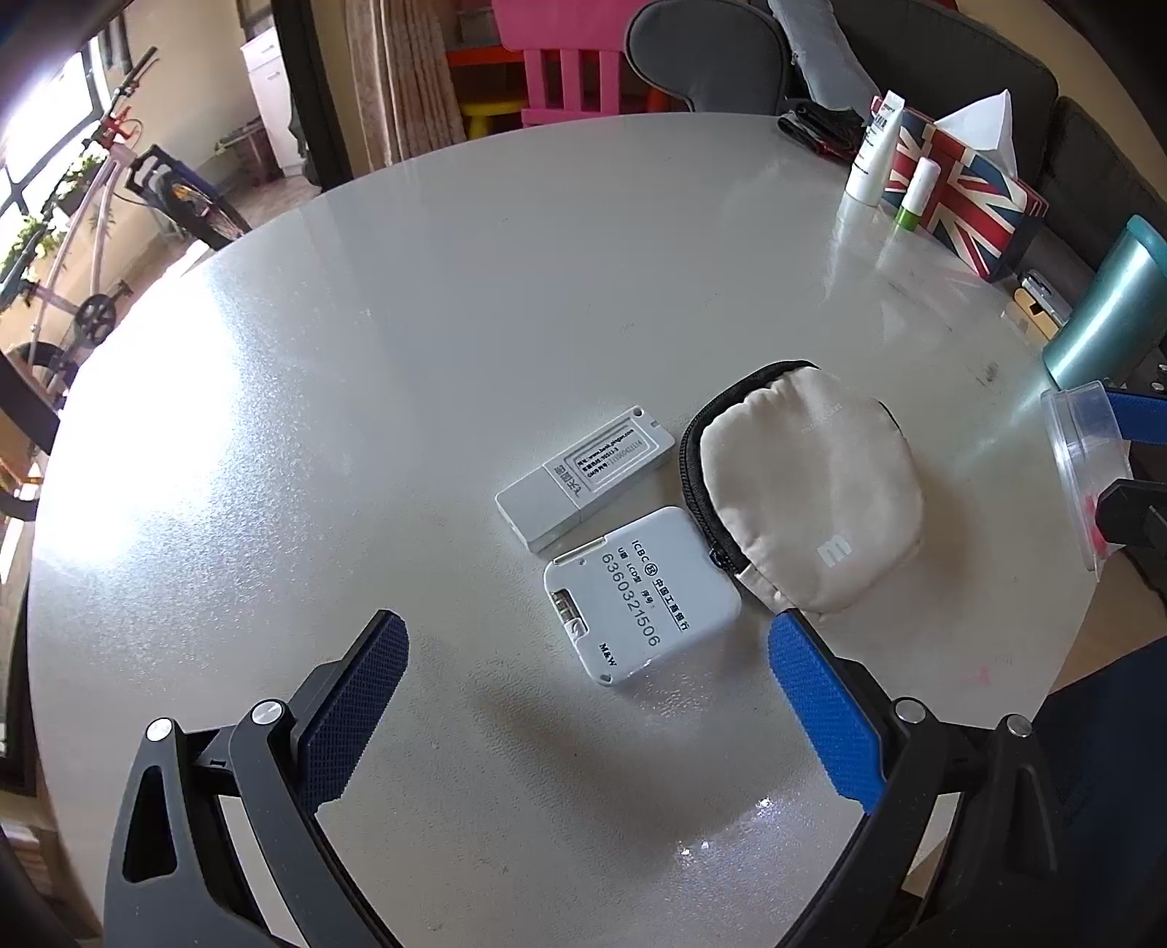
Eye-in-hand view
[request] Give me the width of the slim white rectangular USB-style token at pixel <553, 498>, please.
[reply] ~0.021 meters
[request] The slim white rectangular USB-style token at pixel <553, 498>, length end to end?
[reply] ~0.057 meters
